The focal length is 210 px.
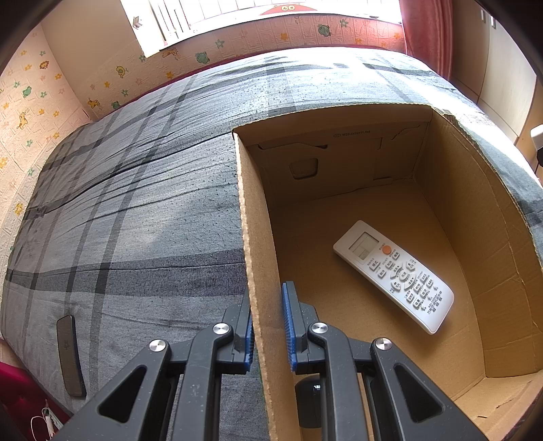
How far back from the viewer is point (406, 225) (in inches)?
7.97

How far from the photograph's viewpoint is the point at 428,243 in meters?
0.186

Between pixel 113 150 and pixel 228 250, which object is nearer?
pixel 228 250

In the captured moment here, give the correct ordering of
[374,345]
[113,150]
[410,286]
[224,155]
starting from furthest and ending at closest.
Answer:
[113,150] → [224,155] → [410,286] → [374,345]

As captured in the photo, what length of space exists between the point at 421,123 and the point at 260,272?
22.8cm

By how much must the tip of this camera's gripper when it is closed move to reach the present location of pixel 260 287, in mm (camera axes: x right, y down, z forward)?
(-3, -9, -31)

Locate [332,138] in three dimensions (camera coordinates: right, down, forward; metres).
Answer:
(0.061, -0.092, 0.177)

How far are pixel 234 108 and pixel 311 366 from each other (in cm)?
49.0

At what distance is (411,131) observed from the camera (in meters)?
0.169

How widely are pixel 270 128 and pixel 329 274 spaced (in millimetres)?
147

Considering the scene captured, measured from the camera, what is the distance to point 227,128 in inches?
14.36

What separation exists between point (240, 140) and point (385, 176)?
18.2 cm

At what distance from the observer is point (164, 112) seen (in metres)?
0.503

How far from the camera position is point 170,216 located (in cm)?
28.4

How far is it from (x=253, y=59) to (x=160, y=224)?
0.705 metres

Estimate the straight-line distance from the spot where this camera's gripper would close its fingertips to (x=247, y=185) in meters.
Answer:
0.070

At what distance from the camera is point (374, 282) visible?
166 millimetres

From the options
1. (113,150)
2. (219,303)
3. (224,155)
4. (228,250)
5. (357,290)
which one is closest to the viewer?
(357,290)

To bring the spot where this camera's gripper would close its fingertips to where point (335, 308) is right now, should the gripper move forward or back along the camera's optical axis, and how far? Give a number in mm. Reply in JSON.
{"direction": "forward", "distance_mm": 49}

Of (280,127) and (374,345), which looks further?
(280,127)

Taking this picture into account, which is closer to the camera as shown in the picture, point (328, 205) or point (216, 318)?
point (216, 318)

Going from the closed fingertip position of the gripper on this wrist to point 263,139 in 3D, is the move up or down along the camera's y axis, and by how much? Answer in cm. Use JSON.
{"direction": "up", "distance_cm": 11.8}

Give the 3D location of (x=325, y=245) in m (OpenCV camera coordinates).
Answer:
(0.060, 0.011, 0.213)

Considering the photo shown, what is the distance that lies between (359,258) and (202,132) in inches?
15.18

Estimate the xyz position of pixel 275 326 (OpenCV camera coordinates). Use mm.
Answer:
(4, 47, 101)

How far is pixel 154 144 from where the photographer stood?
1.377 feet

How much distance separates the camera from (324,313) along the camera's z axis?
0.590ft
